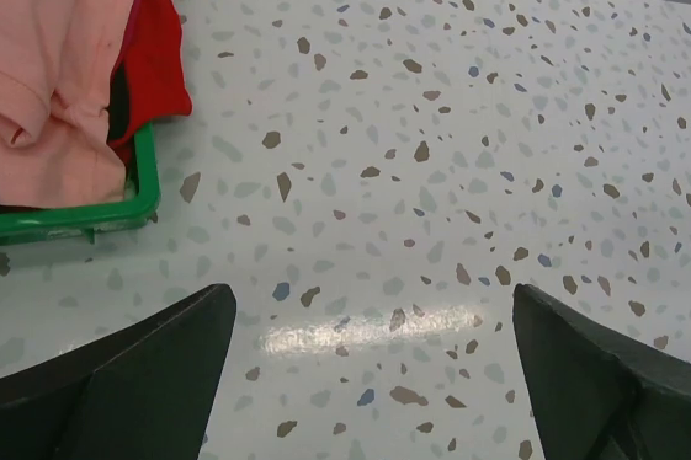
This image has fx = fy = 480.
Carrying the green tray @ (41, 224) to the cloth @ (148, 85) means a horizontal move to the right in the frame.
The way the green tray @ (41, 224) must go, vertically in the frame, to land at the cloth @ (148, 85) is up.
